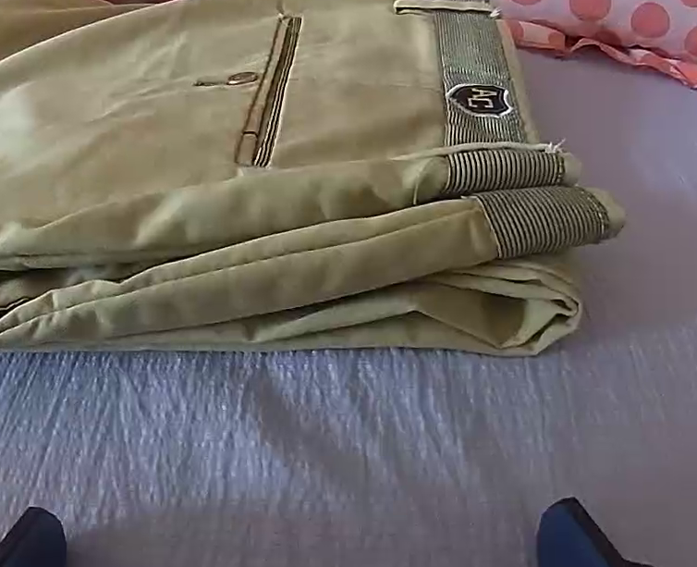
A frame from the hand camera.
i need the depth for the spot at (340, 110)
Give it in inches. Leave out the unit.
7.7
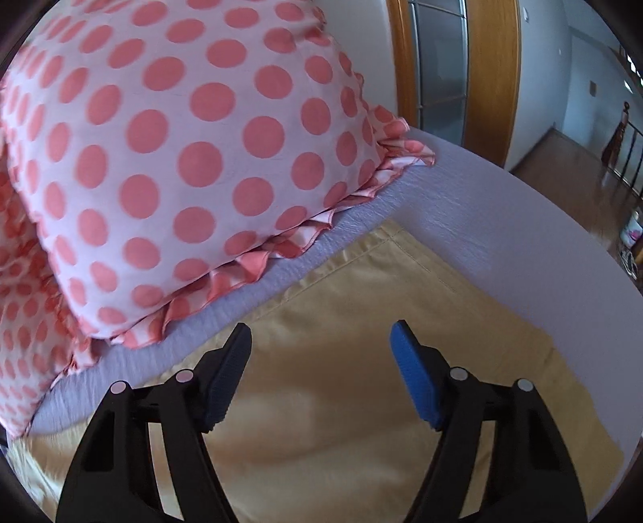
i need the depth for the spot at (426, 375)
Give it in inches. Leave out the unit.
2.9
